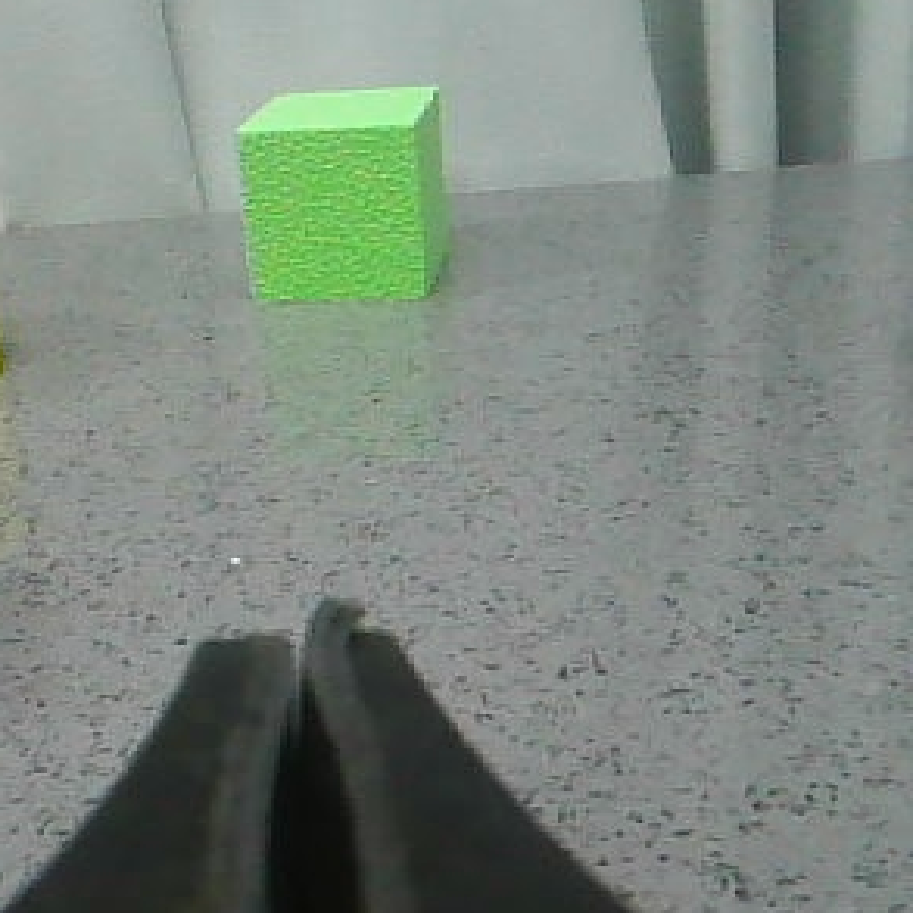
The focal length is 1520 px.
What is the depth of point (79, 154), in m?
0.636
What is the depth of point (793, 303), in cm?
47.4
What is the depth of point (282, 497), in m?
0.378
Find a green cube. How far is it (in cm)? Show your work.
Pixel: (341, 166)
Edge pixels: (337, 91), (350, 296)
Apparent size = √((350 - 337)² + (296 - 91)²) = 205 px
Physical size ≈ 7.3 cm
Depth = focal length · physical size / apparent size = 1520 · 7.3 / 205 = 54.1 cm
